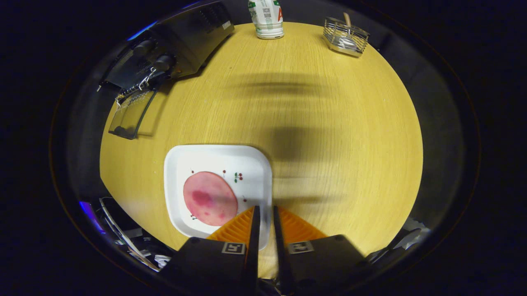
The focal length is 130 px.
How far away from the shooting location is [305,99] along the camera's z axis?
15.5 cm

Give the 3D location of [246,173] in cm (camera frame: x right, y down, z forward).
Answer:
(-2.3, 2.6, 15.3)

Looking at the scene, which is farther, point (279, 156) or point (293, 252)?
point (279, 156)

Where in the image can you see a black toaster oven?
[177, 46]

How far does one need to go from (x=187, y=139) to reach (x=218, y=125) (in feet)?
0.190

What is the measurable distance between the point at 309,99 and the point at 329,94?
31mm

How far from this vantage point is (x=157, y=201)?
0.186 metres

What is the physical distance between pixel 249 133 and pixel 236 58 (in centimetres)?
17.3

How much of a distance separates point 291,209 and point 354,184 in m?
0.087

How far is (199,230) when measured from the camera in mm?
152

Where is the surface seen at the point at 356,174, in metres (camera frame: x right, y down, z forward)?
(0.111, 0.029, 0.138)

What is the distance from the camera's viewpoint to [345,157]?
0.142 meters

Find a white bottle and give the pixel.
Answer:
(266, 18)

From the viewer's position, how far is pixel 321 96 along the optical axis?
15.1 centimetres

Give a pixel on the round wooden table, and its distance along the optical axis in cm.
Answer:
[329,135], 14.7 cm

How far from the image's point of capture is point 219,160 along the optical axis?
6.23 inches

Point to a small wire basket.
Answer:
(346, 36)

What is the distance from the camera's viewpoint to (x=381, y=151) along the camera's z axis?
0.133m

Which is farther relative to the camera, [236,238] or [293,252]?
[236,238]

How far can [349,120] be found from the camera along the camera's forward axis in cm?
14.4

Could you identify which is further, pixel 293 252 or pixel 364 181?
pixel 364 181

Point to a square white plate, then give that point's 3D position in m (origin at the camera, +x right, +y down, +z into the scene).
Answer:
[181, 164], at (-0.122, 0.018, 0.166)
